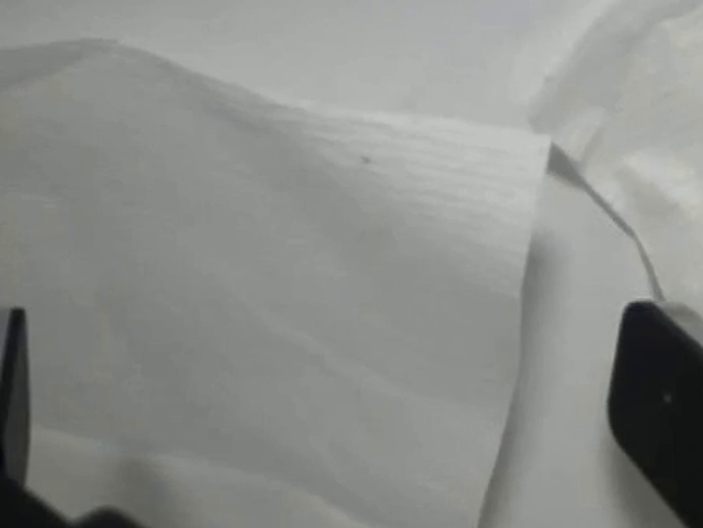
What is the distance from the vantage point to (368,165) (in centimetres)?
17.8

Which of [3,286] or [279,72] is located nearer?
[279,72]

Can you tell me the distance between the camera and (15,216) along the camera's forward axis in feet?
0.626

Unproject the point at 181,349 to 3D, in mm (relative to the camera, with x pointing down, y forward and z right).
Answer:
(16, 198, -31)

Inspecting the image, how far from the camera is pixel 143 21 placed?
174 mm

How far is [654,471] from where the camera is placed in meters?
0.165

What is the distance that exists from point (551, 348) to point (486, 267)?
0.056ft

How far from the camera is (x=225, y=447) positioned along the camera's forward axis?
0.673 ft

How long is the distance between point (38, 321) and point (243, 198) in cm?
4.9

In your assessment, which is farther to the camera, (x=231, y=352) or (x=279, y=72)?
(x=231, y=352)

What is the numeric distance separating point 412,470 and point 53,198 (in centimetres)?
8.0

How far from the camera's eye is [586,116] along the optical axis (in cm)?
17.1

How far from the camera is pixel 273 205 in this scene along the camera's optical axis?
183 millimetres

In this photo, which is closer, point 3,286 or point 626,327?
point 626,327

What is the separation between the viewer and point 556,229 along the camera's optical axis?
17.9cm

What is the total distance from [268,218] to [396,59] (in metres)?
0.034

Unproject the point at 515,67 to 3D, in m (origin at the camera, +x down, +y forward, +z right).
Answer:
(-0.029, 0.170, 0.023)

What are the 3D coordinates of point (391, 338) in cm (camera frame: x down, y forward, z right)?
(1.2, 19.0, 0.6)

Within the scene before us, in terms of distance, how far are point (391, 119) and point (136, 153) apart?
0.043m

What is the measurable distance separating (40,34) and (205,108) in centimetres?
3.1

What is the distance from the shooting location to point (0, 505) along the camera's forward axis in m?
0.103
